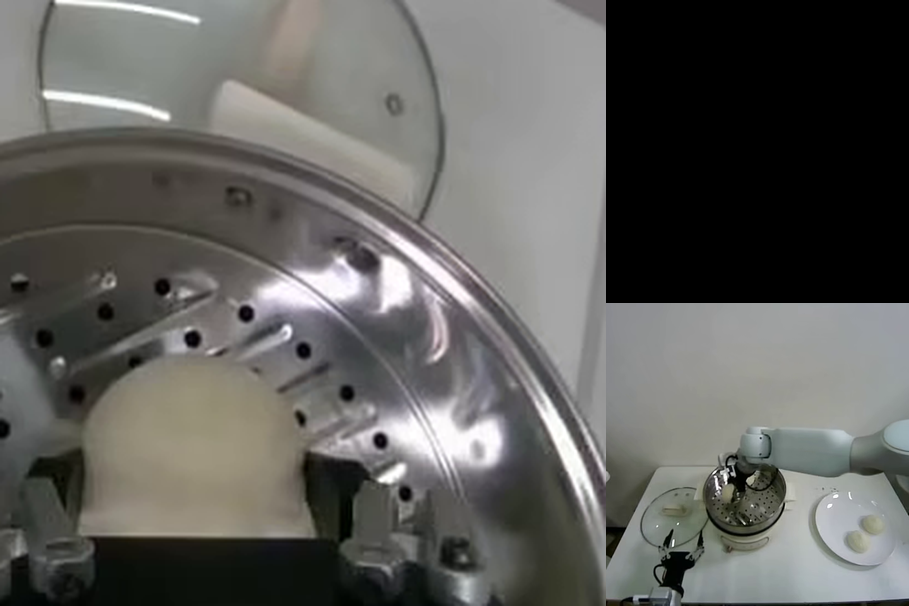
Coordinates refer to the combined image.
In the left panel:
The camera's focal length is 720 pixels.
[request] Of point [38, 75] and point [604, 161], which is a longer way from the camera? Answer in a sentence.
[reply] Between point [38, 75] and point [604, 161], the one lying at greater depth is point [604, 161].
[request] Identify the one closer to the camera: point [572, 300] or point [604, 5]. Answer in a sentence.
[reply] From the camera's viewpoint, the closer of point [572, 300] and point [604, 5] is point [572, 300].
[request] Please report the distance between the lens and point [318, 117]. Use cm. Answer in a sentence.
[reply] The scene depth at point [318, 117] is 49.5 cm.
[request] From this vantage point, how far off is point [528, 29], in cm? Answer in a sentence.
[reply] The distance from the camera to point [528, 29] is 59.7 cm.
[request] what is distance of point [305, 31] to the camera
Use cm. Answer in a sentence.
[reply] The depth of point [305, 31] is 41.9 cm.
